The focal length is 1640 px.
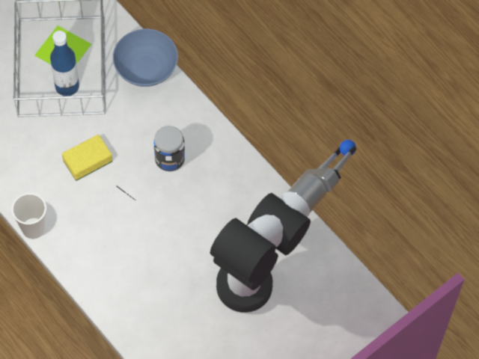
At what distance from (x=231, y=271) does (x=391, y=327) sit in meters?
0.43

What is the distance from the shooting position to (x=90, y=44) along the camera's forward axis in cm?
404.6

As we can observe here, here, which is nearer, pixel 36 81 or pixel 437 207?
pixel 36 81

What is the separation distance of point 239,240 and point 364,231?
1329 mm

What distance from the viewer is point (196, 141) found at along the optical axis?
3.93 m

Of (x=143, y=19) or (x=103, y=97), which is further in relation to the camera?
(x=143, y=19)

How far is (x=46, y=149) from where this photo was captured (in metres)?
3.92

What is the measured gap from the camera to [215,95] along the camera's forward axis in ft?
16.36

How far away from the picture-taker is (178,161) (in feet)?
12.66

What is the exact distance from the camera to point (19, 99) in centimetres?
387.7

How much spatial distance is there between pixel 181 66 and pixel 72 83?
111.7 centimetres

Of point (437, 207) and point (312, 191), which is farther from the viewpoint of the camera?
point (437, 207)

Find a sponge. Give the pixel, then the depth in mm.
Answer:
(87, 157), 3867 mm

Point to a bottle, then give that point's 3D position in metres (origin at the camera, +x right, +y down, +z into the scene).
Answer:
(63, 66), at (-0.413, -0.267, 3.857)

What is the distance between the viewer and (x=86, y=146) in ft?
12.73

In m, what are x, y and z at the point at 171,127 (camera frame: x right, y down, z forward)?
(-0.158, -0.122, 3.827)

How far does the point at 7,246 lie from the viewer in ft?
15.59

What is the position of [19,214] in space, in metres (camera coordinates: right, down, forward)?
(-0.508, 0.080, 3.784)

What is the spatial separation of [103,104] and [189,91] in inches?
8.68
